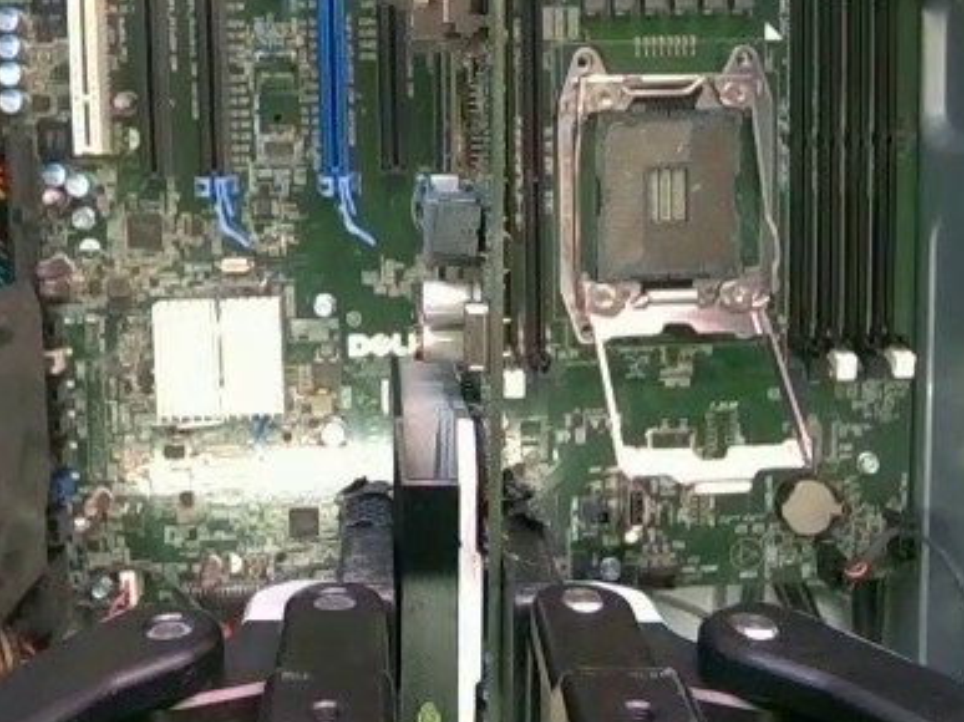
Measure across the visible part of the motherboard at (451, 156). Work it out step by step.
Actual size ~ 30.4 cm
Edges: (40, 171), (914, 141)
Apparent size = sqrt((914 - 40)**2 + (171 - 141)**2) = 875 px
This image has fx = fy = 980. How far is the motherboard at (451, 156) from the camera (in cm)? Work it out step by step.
Distance from the camera = focal length * actual size / apparent size = 980 * 30.4 / 875 = 34.0 cm
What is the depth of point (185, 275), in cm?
34.2
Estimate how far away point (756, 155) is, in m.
0.343
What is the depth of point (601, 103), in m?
0.339
